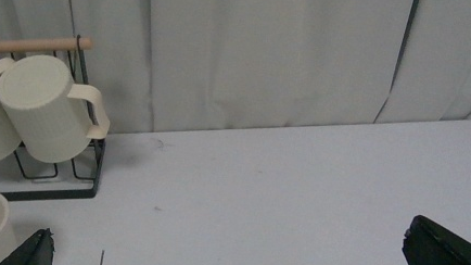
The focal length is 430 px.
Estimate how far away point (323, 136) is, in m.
0.64
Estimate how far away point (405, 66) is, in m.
0.59
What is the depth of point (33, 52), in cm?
50.0
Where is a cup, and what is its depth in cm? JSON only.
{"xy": [39, 96], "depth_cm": 42.0}
